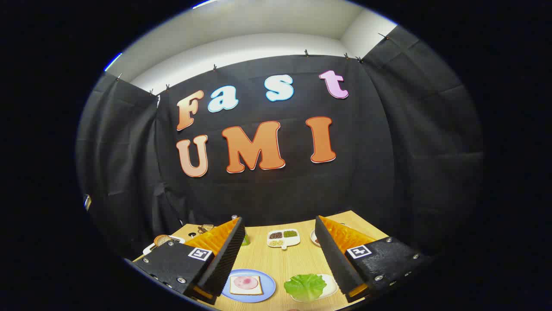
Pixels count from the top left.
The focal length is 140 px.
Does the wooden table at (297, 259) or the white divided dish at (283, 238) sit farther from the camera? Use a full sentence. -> In this photo, of the wooden table at (297, 259) and the white divided dish at (283, 238), the more distant one is the white divided dish.
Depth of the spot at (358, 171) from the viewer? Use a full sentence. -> The spot at (358, 171) sits 80 centimeters from the camera.
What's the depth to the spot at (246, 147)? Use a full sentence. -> Seen from the camera, the spot at (246, 147) lies at a depth of 82 centimeters.
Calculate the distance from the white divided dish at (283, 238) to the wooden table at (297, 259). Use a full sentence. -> The white divided dish at (283, 238) and the wooden table at (297, 259) are 17 centimeters apart.
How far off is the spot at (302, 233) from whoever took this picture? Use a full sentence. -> The spot at (302, 233) sits 64 centimeters from the camera.
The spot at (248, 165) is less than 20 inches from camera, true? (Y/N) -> N
